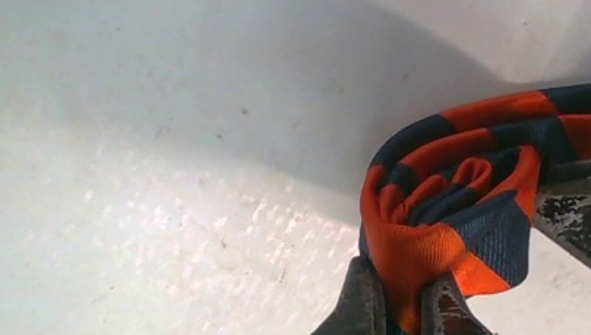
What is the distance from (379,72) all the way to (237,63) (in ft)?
0.11

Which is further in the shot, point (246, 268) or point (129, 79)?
point (246, 268)

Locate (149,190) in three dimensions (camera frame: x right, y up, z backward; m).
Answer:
(-0.033, -0.006, -0.155)

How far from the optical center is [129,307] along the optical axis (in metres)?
0.17

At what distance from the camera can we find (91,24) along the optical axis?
0.14 meters

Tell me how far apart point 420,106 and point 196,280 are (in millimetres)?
73

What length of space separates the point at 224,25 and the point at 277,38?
0.038ft

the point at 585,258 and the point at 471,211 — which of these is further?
the point at 585,258

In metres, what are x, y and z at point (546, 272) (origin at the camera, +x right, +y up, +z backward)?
(0.084, -0.035, -0.200)

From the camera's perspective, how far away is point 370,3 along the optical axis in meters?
0.14

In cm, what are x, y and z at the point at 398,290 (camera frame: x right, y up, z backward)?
(2.0, -2.4, -11.8)

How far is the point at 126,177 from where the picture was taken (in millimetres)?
152

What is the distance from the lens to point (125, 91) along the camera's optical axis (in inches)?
5.62

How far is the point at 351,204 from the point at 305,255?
1.9cm

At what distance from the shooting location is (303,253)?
173 mm

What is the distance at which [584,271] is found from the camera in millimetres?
204

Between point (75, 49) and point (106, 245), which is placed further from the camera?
point (106, 245)

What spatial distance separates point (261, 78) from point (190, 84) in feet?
0.05

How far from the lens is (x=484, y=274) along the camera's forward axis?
0.425ft

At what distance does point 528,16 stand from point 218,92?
0.258 ft

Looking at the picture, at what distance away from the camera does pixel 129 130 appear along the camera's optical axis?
14.7 centimetres
